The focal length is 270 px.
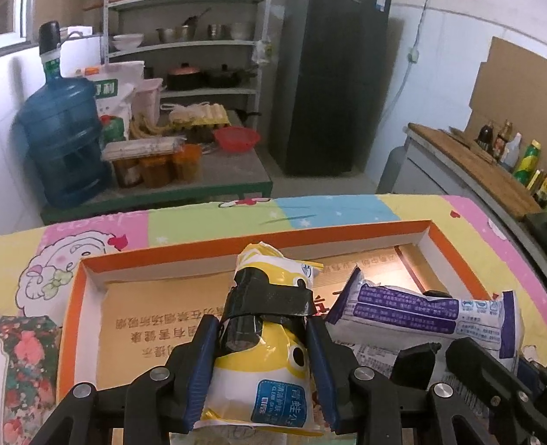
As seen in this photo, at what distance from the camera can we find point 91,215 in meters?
0.727

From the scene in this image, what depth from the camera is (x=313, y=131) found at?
175.1cm

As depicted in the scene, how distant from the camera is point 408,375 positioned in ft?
0.311

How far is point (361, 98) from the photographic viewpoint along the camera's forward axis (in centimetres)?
167.8

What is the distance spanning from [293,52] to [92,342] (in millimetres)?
1816

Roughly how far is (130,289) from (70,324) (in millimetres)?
57

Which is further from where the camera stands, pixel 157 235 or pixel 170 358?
pixel 157 235

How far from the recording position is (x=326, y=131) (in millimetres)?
1775

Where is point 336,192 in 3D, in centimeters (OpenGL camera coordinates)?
(44.5, 22.2, -187.5)

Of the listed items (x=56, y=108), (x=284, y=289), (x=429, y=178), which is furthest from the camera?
(x=429, y=178)

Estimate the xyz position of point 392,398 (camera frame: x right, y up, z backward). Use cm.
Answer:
(3.6, -5.0, -6.0)

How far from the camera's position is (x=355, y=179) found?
6.763ft

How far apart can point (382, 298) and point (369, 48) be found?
6.076ft

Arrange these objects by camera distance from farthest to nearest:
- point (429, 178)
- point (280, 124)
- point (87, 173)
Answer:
point (280, 124)
point (429, 178)
point (87, 173)

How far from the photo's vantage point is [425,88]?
135.6 cm

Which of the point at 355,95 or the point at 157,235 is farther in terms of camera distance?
the point at 355,95

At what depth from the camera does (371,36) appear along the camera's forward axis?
1.348 meters

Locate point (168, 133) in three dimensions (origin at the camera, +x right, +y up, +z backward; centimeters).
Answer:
(-45.1, 39.8, -106.4)

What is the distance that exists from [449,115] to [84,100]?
5.627 feet

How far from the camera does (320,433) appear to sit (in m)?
0.082

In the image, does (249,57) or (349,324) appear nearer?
(349,324)

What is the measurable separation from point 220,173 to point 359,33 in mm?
1360

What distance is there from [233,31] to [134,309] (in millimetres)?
1984
